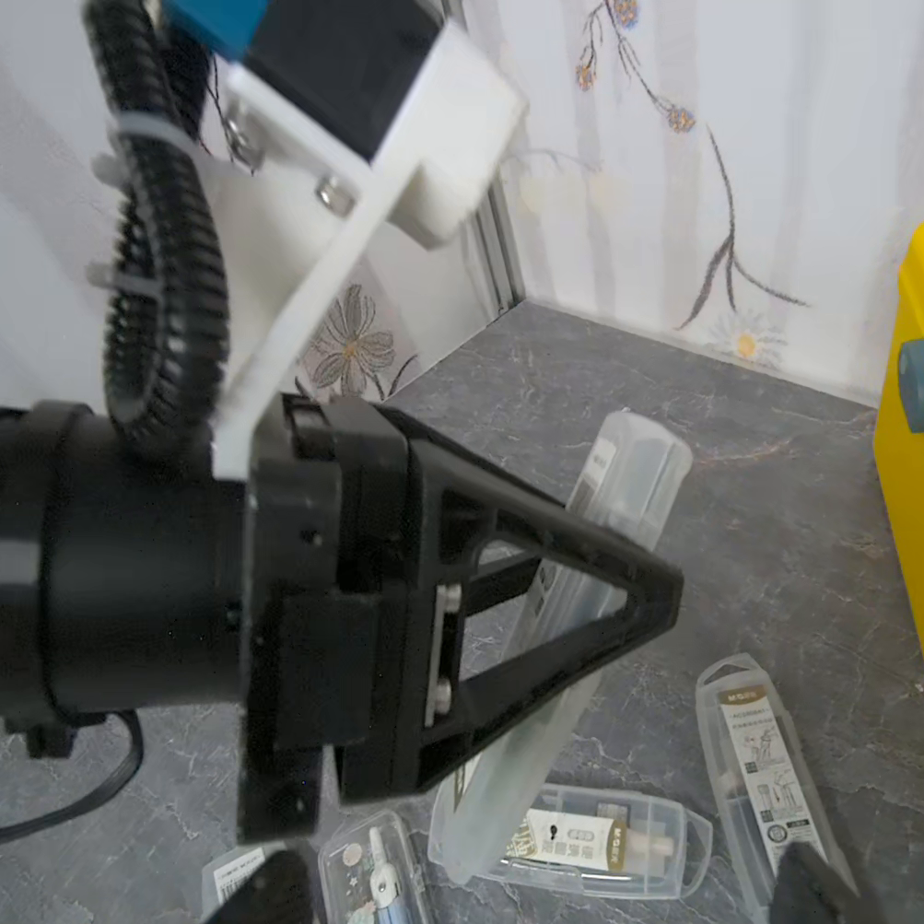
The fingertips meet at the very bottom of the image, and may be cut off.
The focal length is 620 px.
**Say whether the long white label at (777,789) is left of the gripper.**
No.

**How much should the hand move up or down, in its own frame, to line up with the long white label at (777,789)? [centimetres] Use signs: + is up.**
-14.8

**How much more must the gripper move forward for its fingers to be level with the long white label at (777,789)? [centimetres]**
15.7

